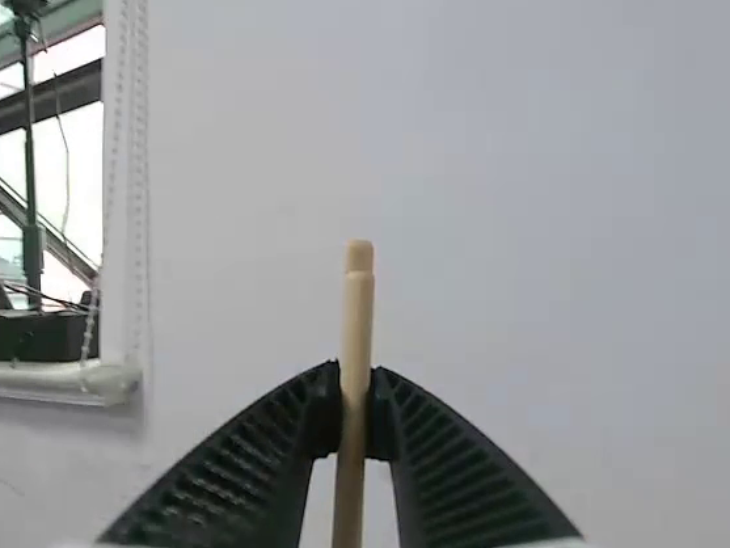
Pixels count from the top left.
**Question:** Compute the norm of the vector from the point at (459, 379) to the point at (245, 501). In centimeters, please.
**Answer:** 30.2

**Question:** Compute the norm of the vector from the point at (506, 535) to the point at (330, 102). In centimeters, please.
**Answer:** 38.9

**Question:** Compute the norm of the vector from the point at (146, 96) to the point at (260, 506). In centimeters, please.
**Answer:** 52.5

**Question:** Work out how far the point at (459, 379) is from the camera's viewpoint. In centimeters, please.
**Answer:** 37.8

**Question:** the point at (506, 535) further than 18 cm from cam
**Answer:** no

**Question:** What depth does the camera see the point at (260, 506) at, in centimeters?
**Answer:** 8.7

